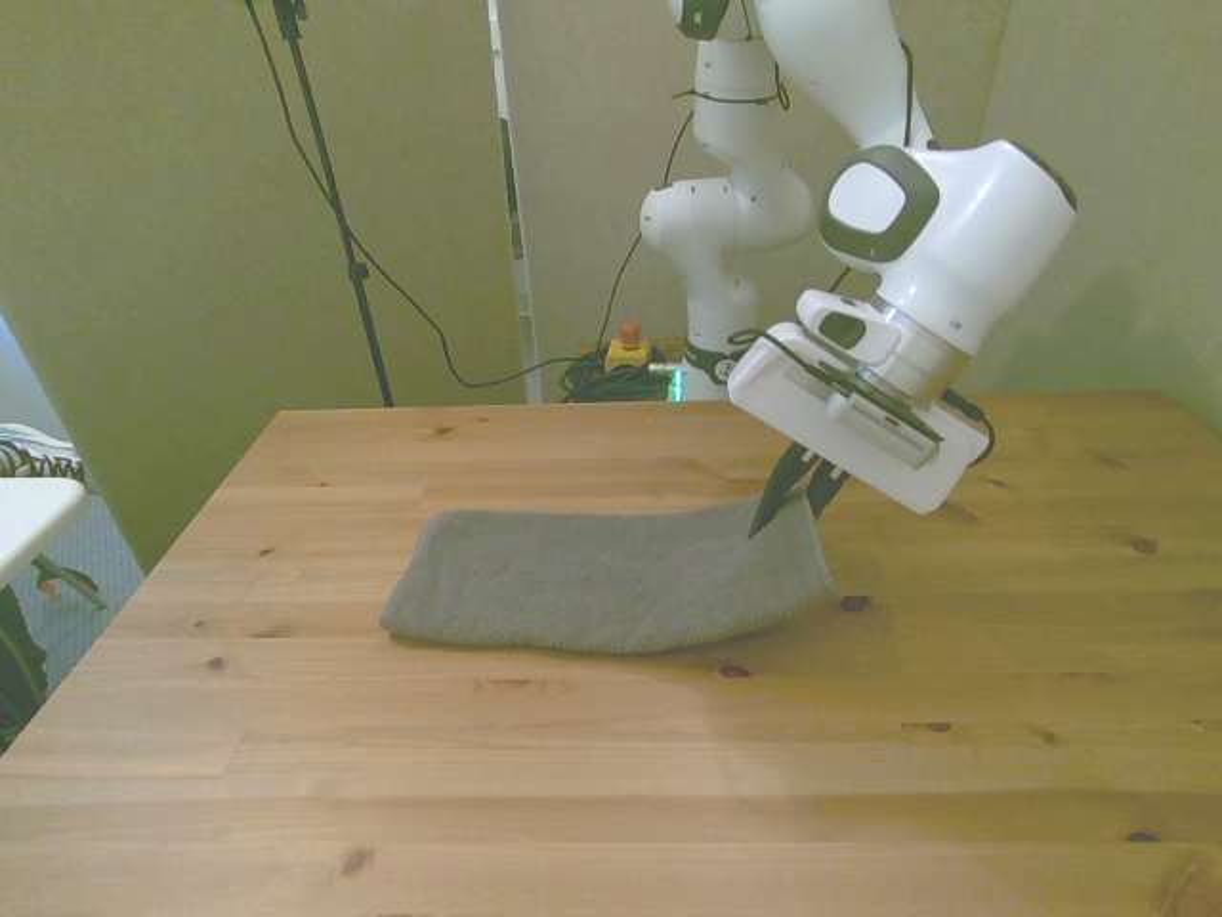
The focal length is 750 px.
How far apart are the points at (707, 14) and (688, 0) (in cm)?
2.4
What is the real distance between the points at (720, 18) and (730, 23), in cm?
1.4
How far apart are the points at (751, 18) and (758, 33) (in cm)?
3.1
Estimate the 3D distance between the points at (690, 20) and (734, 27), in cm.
5.0
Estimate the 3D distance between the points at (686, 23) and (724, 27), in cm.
4.2
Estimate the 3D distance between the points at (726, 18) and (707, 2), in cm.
3.2
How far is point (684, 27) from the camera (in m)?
0.823
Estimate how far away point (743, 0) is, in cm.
78.1
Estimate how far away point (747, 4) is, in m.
0.786
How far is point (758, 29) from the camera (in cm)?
82.3
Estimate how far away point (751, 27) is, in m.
0.818
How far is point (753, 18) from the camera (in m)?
0.805
